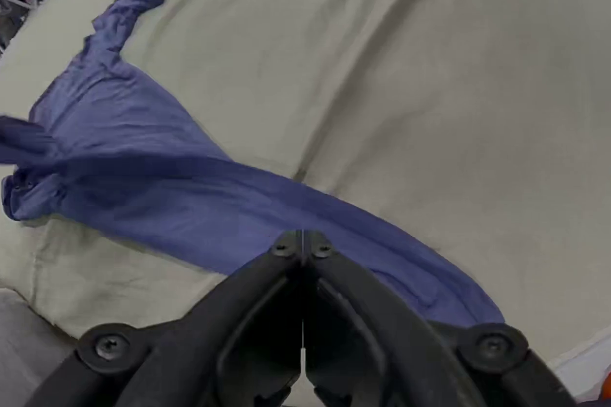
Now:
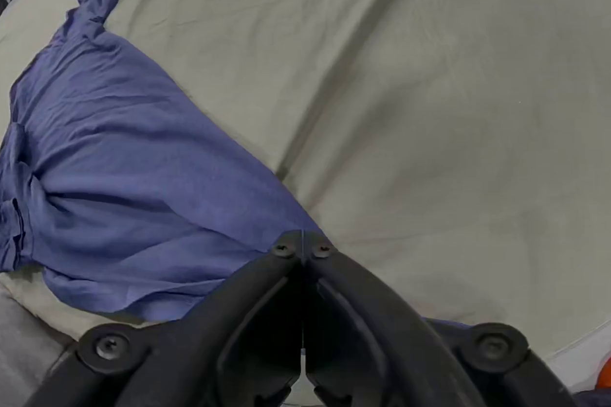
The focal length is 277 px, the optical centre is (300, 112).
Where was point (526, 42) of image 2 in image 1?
[523, 64]
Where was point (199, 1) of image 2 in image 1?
[211, 33]
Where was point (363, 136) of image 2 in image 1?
[364, 164]
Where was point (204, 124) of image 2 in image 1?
[218, 153]
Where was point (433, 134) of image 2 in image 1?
[430, 160]
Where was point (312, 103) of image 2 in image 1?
[317, 133]
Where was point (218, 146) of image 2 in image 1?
[231, 173]
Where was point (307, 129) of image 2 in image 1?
[313, 157]
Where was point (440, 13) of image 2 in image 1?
[439, 41]
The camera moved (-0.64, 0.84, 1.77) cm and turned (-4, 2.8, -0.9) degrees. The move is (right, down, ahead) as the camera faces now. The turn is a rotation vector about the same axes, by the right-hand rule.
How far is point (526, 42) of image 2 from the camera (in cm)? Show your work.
Same point in image 1: (523, 64)
Lens distortion: too large to triangulate
Estimated depth ≈ 21.1 cm
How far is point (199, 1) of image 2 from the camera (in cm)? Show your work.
Same point in image 1: (211, 33)
Lens distortion: too large to triangulate
Estimated depth ≈ 30.4 cm
